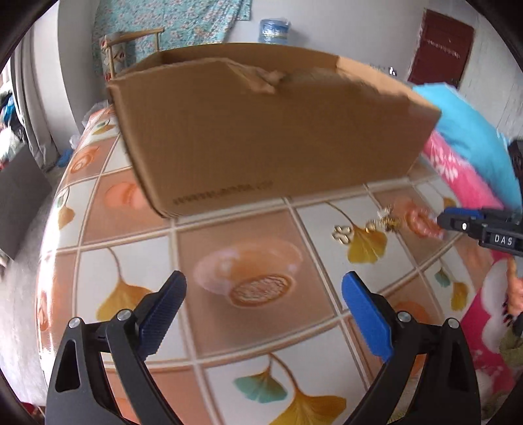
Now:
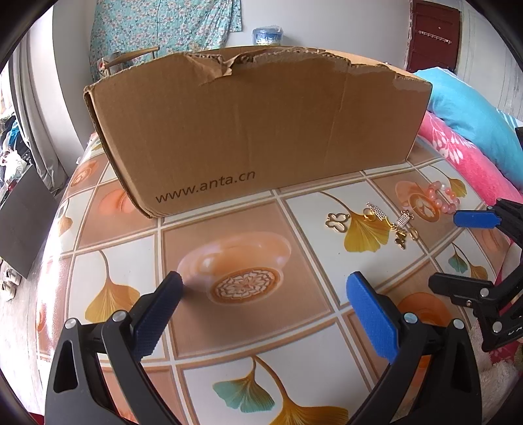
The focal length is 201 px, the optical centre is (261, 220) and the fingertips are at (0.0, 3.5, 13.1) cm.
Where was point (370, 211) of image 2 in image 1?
[371, 225]
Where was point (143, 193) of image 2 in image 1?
[161, 195]
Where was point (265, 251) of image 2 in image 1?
[279, 258]
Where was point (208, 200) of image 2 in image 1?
[223, 204]
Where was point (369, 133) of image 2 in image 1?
[379, 153]
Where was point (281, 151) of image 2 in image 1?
[299, 164]
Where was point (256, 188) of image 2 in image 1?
[270, 196]
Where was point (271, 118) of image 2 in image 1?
[296, 135]
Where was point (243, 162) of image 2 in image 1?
[262, 172]
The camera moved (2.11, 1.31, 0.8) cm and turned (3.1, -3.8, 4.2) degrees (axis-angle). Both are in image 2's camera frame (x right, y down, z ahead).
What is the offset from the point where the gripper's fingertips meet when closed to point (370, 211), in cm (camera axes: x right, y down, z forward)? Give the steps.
In image 1: (371, 225)
Lens distortion: too large to triangulate
Depth ≈ 14.9 cm
Right of the camera ≈ 9.0 cm
Down from the camera ≈ -0.7 cm
Offset = (right, down, depth) − fingertips = (9.0, -0.7, 14.9) − (0.0, 3.5, 13.1) = (9.0, -4.2, 1.8) cm
Would closing now pinch that exact spot? no
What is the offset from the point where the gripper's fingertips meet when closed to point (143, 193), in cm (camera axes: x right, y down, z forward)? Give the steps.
In image 1: (161, 195)
Lens distortion: too large to triangulate
Depth ≈ 12.2 cm
Right of the camera ≈ -8.2 cm
Down from the camera ≈ -1.9 cm
Offset = (right, down, depth) − fingertips = (-8.2, -1.9, 12.2) − (0.0, 3.5, 13.1) = (-8.2, -5.4, -0.9) cm
Would closing now pinch that exact spot? no
